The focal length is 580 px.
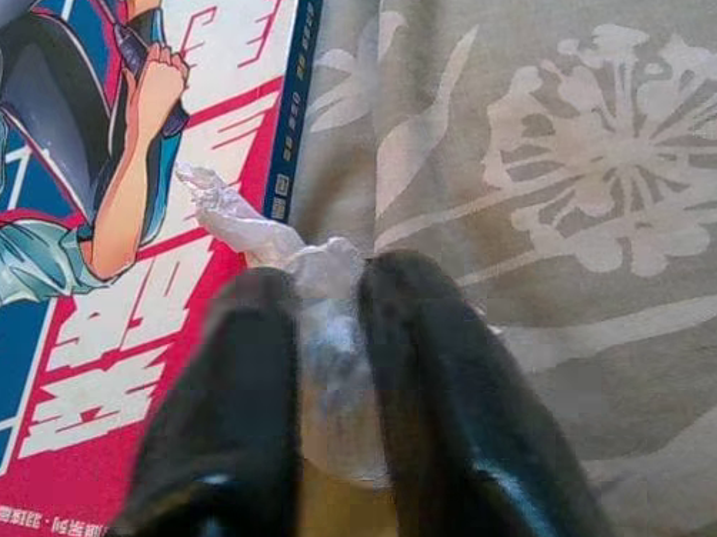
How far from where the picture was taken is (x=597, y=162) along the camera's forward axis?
123 mm

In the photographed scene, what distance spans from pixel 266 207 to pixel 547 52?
2.85 inches

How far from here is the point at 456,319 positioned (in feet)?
0.276

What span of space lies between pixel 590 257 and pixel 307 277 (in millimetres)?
58

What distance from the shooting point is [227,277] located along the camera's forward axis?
123 millimetres

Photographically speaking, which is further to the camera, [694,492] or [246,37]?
[246,37]

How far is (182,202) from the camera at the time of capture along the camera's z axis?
13.0 cm

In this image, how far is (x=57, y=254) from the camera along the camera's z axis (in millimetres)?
133

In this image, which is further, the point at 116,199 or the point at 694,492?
the point at 116,199

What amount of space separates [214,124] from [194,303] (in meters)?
0.043

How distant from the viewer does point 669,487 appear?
11.0 cm

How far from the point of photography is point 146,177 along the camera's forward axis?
0.442 feet

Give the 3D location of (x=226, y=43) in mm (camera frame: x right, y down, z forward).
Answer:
(-33, -56, 141)

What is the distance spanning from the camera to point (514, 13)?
0.444 feet

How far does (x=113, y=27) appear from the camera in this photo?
150mm

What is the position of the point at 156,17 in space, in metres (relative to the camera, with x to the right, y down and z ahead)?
(-0.054, -0.066, 0.148)

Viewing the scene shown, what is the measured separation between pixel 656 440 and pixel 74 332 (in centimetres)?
12.2

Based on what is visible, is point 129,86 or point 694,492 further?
point 129,86

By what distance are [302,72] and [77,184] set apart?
0.062m

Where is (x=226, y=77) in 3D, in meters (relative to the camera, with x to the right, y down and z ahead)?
(-0.032, -0.046, 0.138)

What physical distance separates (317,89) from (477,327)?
0.081 metres
